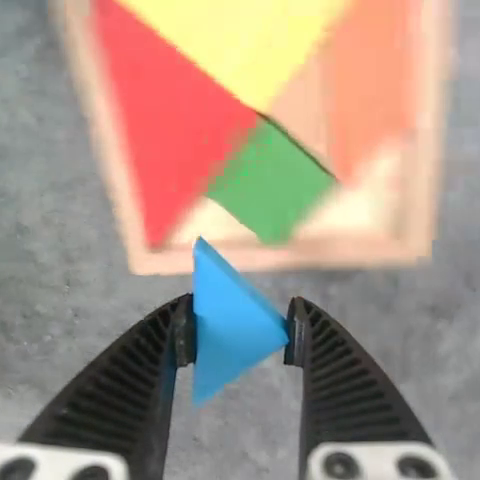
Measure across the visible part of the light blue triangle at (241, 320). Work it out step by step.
True size ≈ 2.4 cm
Edge pixels: (196, 321), (284, 320)
Apparent size = √((284 − 196)² + (321 − 320)²) = 88 px
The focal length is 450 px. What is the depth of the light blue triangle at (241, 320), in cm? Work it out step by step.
Depth = focal length × true size ÷ apparent size = 450 × 2.4 ÷ 88 = 12.3 cm
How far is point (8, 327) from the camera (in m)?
0.211
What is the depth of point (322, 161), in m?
0.164
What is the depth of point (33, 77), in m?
0.161
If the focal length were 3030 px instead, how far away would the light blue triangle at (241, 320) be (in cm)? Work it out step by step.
Depth = focal length × true size ÷ apparent size = 3030 × 2.4 ÷ 88 = 82.6 cm
